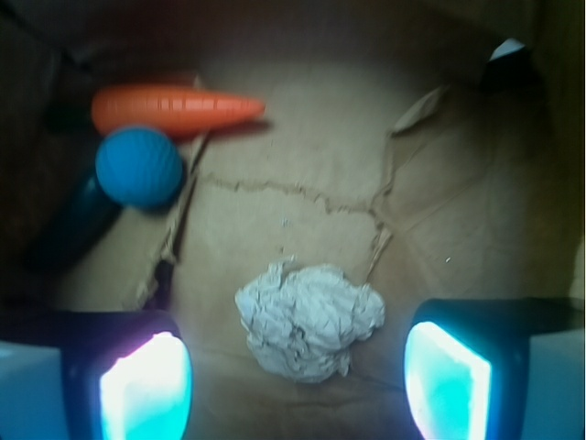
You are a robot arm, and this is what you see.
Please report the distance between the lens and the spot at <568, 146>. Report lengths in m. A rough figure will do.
It's about 0.10 meters away.

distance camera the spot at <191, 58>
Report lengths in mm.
That's 172 millimeters.

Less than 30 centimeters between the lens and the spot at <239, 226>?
Yes.

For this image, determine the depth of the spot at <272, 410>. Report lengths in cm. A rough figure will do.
About 14 centimeters from the camera.

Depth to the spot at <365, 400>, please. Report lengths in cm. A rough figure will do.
About 14 centimeters from the camera.

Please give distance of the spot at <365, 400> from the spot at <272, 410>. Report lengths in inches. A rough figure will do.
Somewhere around 2 inches.

